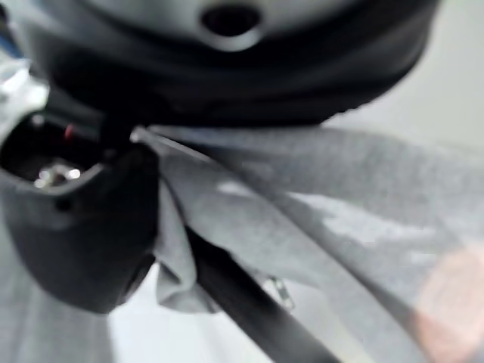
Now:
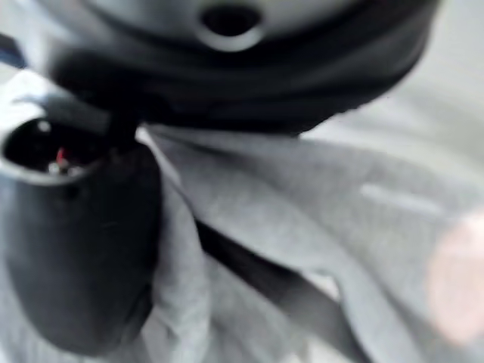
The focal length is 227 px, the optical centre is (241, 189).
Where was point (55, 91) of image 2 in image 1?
moved
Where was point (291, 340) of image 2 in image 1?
out of view
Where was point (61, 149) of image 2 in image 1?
moved
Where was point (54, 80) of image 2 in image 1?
moved
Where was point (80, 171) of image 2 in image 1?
moved
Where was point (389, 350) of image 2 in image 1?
out of view
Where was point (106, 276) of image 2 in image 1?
on the gripper
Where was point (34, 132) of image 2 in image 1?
on the gripper
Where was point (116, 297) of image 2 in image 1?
on the gripper
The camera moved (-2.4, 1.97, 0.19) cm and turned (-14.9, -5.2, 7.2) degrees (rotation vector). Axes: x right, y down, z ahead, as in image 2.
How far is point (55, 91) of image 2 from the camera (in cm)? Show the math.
Match in image 1: it moved, so can't triangulate
Estimated depth ~ 4.8 cm
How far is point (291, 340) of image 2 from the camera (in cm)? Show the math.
Match in image 1: out of view, so can't triangulate
Estimated depth ~ 9.2 cm
